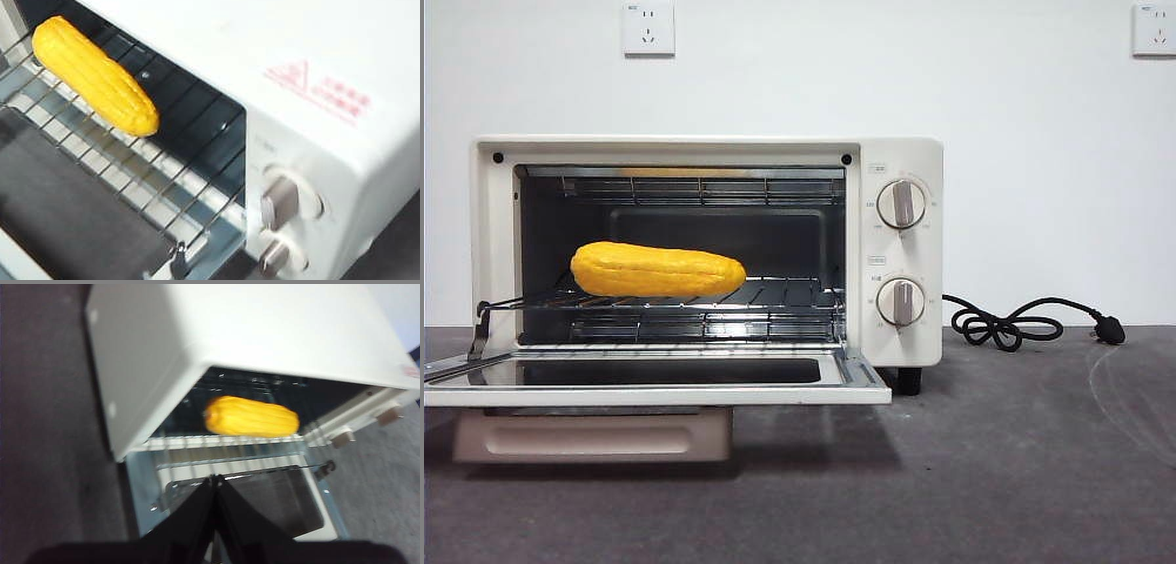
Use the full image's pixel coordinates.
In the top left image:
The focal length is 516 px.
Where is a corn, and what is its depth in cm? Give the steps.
Location: (95, 76)
Edges: (81, 98), (112, 60)
Span in pixels = √((112 - 81)² + (98 - 60)²) = 49 px
Actual span ≈ 3.7 cm
Depth = focal length × actual span / span in pixels = 516 × 3.7 / 49 = 39.0 cm
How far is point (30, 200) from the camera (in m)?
0.48
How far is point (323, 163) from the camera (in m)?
0.23
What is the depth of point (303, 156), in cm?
23.8
